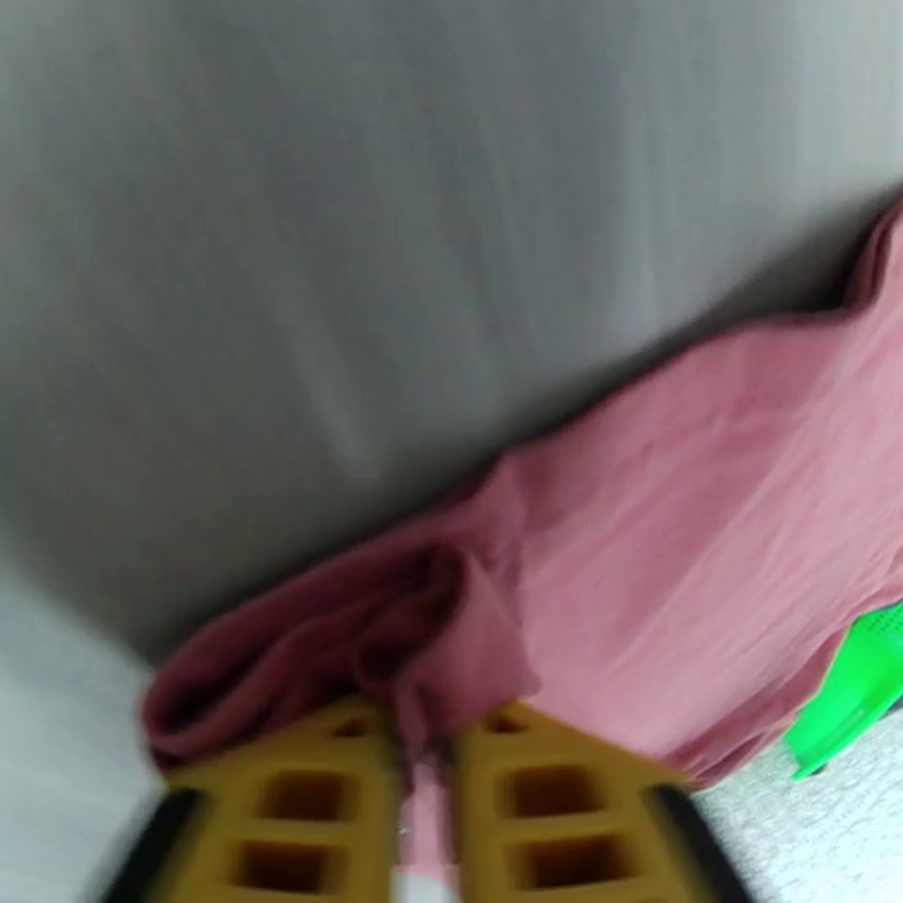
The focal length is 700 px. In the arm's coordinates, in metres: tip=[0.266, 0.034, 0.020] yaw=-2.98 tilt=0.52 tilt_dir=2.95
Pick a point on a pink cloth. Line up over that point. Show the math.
Pink cloth: at (675, 556)
Where the gripper would land: (371, 653)
Gap right in the picture ≈ 0.069 m
Gap up in the picture ≈ -0.015 m, after correcting for the viewing angle (in raw pixels, the point is above the landing spot)
Picture right, in the arm's axes = (cos(yaw), sin(yaw)) = (cos(-2.98), sin(-2.98)) = (-0.987, -0.161)
Picture up, in the arm's axes = (-sin(yaw), cos(yaw)) = (0.161, -0.987)
Move = gap right × picture right + gap up × picture up = 0.069 × (-0.987, -0.161) + (-0.015) × (0.161, -0.987) = (-0.071, 0.004) m
Target = tip + move = (0.266, 0.034) + (-0.071, 0.004) = (0.195, 0.038) m
Length of the move = √((-0.071)² + 0.004²) = 0.071 m
Lined up already (within 0.02 m)? 0.071 ≥ 0.02, so no
